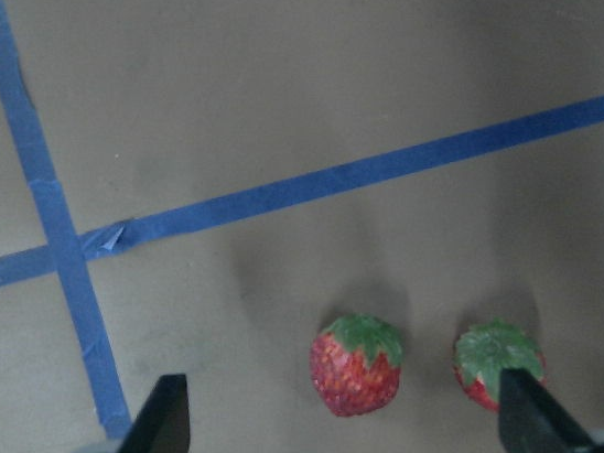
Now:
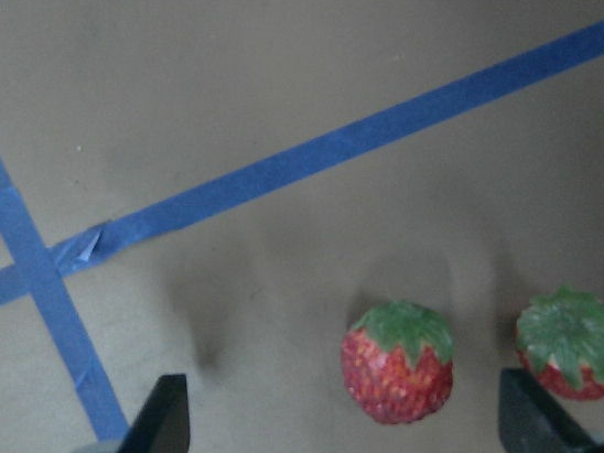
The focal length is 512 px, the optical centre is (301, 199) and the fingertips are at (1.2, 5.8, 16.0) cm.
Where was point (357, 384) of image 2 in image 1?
[321, 377]
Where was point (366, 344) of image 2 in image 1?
[333, 345]
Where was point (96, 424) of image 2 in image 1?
[95, 389]
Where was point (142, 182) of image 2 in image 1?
[165, 190]
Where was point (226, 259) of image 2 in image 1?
[225, 263]
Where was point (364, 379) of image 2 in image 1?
[328, 373]
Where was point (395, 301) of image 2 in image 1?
[360, 313]
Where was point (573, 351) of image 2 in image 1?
[496, 370]
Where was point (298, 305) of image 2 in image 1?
[279, 308]
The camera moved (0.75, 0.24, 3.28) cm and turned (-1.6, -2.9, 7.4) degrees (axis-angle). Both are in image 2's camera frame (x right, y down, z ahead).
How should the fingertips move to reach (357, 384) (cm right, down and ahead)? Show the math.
Same point in image 1: (321, 377)
Lens distortion: small
Corrected for the turn = (321, 377) rotated by (1.6, 2.9, -7.4) degrees = (368, 356)
Disparity in y = 356 - 384 = -28 px
Pixels from centre = 356 - 199 = 157 px
Depth = (focal length · move down - pixels from centre · move ahead) / disparity = (512 · 0.24 - 157 · 3.28) / (-28) = (122.88 - 514.96) / (-28) = -392.08 / (-28) = 14.0 cm
Right of the camera = (x - centre x) · depth / focal length = (357 - 301) · 14.0 / 512 = 1.5 cm
Down from the camera = (y - centre y) · depth / focal length = (384 - 199) · 14.0 / 512 = 5.1 cm
From the fingertips = (right, down, depth) - fingertips = (1.5, 5.1, 14.0) - (1.2, 5.8, 16.0) = (0.3, -0.7, -2.0) cm
Between the fingers? yes
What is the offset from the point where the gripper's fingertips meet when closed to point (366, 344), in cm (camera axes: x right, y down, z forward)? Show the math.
Same point in image 1: (333, 345)
Lens distortion: small
Corrected for the turn = (333, 345) rotated by (1.6, 2.9, -7.4) degrees = (376, 323)
Disparity in y = 323 - 344 = -21 px
Pixels from centre = 323 - 199 = 124 px
Depth = (focal length · move down - pixels from centre · move ahead) / disparity = (512 · 0.24 - 124 · 3.28) / (-21) = (122.88 - 406.72) / (-21) = -283.84 / (-21) = 13.5 cm
Right of the camera = (x - centre x) · depth / focal length = (366 - 301) · 13.5 / 512 = 1.7 cm
Down from the camera = (y - centre y) · depth / focal length = (344 - 199) · 13.5 / 512 = 3.8 cm
From the fingertips = (right, down, depth) - fingertips = (1.7, 3.8, 13.5) - (1.2, 5.8, 16.0) = (0.5, -2.0, -2.5) cm
Between the fingers? no
